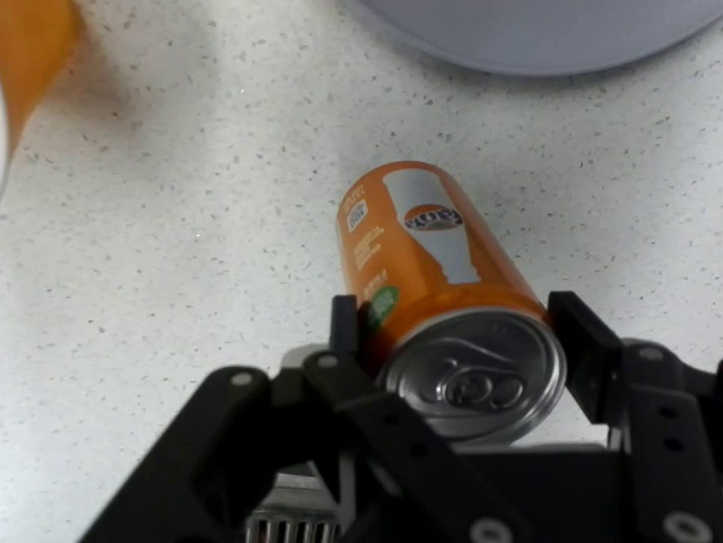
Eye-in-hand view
**please estimate depth for the round grey plate at (545, 35)
[inches] Return JSON.**
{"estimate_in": 9.1}

**How much more distant than point (643, 353) is point (625, 30)? [inches] Return JSON.**
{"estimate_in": 4.3}

**Let me know the depth of the orange soda can at (420, 241). [inches] Return JSON.**
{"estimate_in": 6.5}

**How far into the scene is point (251, 318), counting from the camera? [inches] Return JSON.**
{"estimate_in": 11.4}

**Give an estimate of the distance between point (432, 65) and the round grey plate at (545, 35). [inches] Return JSON.**
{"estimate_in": 1.9}

**In this picture, how far from the camera is point (547, 25)? [inches] Return JSON.**
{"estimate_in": 9.0}

**What is the direct line distance between point (251, 318) and the orange soda can at (420, 241)? [inches] Return JSON.**
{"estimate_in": 5.8}

